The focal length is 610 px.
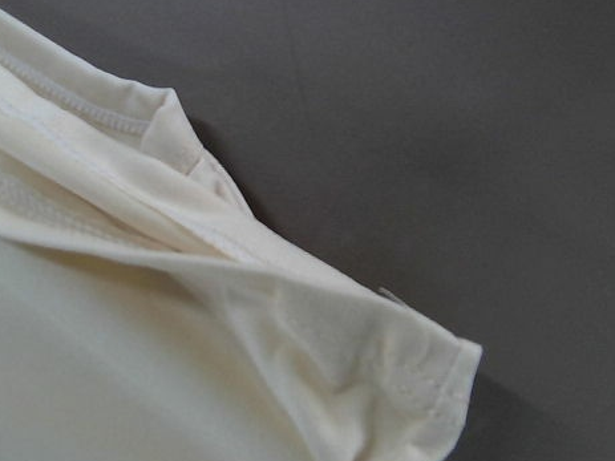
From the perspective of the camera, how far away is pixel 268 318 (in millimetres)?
165

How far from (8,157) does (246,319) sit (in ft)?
0.295

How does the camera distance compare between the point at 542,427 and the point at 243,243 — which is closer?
the point at 243,243

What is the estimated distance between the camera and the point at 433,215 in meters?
0.193

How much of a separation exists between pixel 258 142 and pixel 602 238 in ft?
0.358

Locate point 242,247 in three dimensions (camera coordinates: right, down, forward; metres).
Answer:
(-0.018, 0.005, 0.170)

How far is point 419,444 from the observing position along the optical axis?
155 mm

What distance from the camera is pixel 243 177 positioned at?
0.657ft

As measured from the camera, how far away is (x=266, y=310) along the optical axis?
16.5 centimetres

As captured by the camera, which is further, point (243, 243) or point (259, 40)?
point (259, 40)

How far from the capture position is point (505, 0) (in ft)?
0.599

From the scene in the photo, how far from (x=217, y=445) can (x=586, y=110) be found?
5.84 inches

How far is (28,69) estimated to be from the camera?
0.200 metres

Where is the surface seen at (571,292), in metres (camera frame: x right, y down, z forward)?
(0.080, 0.019, 0.189)

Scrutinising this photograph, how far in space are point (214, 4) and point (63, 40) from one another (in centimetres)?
5.4

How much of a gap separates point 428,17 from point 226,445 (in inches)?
5.62

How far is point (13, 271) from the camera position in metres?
0.198

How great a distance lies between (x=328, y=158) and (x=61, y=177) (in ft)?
0.268

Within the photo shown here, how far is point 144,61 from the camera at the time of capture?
0.201 metres

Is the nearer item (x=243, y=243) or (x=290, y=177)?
(x=243, y=243)

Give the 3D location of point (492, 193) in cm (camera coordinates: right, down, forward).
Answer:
(5.6, -1.1, 18.9)
